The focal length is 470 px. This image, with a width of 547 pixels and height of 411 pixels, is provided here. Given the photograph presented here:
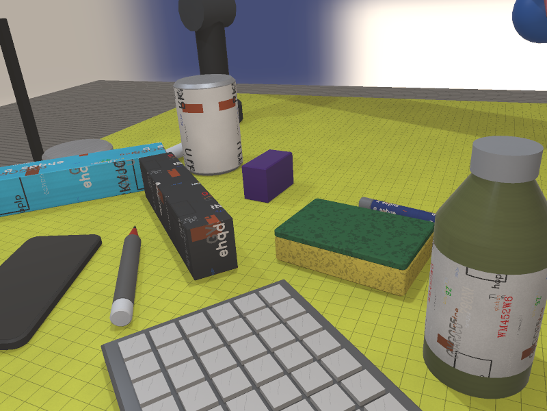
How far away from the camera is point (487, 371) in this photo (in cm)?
24.4

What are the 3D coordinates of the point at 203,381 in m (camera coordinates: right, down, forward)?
(-0.038, 0.095, 0.255)

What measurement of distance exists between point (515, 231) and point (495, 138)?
0.05m

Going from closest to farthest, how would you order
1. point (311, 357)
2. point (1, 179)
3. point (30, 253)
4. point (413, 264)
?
point (311, 357) < point (413, 264) < point (30, 253) < point (1, 179)

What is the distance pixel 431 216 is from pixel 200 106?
0.28 m

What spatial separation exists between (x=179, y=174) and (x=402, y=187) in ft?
0.78

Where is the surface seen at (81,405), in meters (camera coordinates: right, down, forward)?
(-0.107, 0.111, 0.264)

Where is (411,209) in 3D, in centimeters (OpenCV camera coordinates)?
(12.6, 0.4, 43.2)

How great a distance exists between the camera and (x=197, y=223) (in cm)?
35.7

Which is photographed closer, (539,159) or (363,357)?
(539,159)

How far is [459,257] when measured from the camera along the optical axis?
0.23 metres

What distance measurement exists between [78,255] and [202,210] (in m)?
0.12

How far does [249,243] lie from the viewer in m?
0.42

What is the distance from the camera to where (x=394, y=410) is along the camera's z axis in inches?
8.96

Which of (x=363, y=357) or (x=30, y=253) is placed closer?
(x=363, y=357)

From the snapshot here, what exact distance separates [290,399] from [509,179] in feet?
0.49

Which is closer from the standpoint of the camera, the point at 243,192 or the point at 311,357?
the point at 311,357

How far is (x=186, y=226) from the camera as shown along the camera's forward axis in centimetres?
35.4

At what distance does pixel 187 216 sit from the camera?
14.58 inches

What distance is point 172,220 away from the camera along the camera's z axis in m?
0.40

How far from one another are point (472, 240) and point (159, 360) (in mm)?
182

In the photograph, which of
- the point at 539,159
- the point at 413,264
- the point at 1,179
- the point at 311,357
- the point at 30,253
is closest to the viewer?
the point at 539,159

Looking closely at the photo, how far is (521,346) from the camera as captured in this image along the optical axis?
0.780 feet
